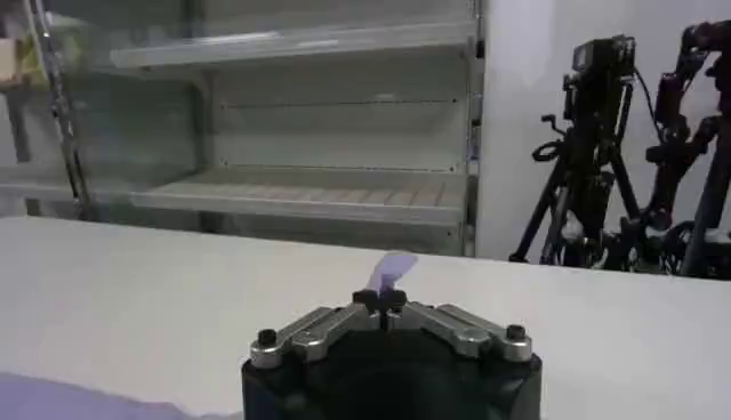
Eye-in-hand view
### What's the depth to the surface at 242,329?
Depth: 29.9 centimeters.

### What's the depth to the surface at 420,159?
Depth: 115.3 centimeters.

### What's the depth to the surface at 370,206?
Depth: 85.1 centimeters.

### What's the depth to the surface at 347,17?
Depth: 112.6 centimeters.

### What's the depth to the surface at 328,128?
Depth: 121.2 centimeters.

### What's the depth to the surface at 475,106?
Depth: 63.6 centimeters.

